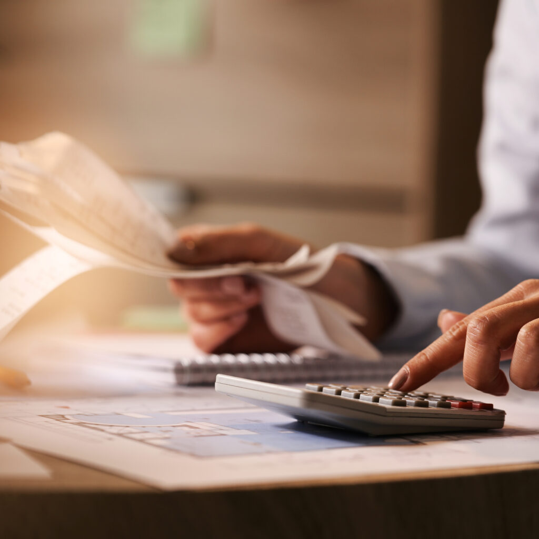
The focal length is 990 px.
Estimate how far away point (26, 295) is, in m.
0.597
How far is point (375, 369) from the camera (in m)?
0.676
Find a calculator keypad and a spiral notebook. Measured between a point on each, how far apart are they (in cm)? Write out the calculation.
Calculator keypad: pixel (399, 397), depth ≈ 46.7 cm
Spiral notebook: pixel (246, 367), depth ≈ 63.0 cm
Difference in the image plane ≈ 7.6 cm
Depth difference = 63.0 − 46.7 = 16.3 cm
Straight-line distance = √(difference in the image plane² + depth difference²) = √(7.6² + 16.3²) = 18.0 cm
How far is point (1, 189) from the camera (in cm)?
58.5
